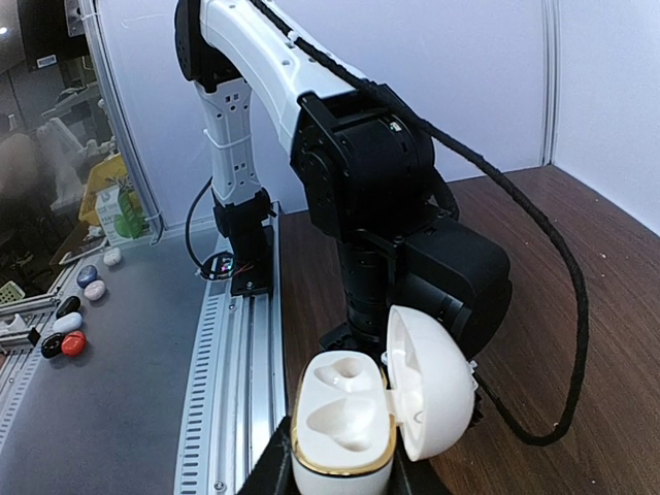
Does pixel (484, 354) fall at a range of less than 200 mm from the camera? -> no
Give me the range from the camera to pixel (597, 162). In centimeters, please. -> roughly 63.5 cm
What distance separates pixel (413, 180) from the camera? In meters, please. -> roughly 0.204 m
